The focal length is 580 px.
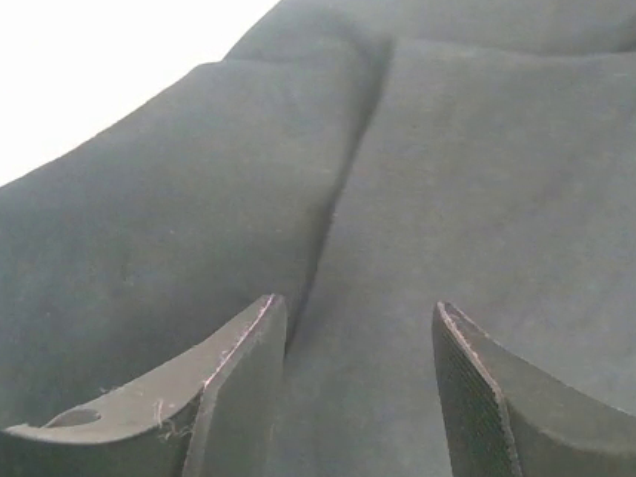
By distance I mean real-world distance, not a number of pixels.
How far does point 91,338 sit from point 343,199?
0.295 feet

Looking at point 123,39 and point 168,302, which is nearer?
point 123,39

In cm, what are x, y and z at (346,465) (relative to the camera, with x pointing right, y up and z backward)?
(1.1, -8.8, -22.4)

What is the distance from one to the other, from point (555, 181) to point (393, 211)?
0.064 metres

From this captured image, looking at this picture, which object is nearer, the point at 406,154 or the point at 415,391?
the point at 406,154

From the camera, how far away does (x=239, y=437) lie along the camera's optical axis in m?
0.105

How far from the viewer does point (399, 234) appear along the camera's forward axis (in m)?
0.199

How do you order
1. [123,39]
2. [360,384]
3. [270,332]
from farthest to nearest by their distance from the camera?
[360,384] → [123,39] → [270,332]

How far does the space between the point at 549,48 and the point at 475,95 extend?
3.1cm

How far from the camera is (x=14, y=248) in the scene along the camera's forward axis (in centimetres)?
17.1

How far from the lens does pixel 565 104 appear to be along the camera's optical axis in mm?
200

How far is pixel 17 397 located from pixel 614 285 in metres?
0.223

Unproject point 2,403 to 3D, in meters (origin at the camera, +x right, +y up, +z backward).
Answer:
(-0.099, -0.052, -0.188)

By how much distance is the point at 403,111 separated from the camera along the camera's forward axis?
0.186 m

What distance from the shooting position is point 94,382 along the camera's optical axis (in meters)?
0.189

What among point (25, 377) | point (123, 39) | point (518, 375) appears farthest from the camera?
point (25, 377)

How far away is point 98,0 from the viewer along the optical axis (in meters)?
0.157

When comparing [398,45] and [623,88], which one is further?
[623,88]

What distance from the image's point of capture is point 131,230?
17.7 cm

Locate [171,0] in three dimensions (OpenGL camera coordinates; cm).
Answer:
(-4.0, 6.5, -16.1)

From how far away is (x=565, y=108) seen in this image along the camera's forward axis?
0.657 ft

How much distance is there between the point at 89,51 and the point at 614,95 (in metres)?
0.174
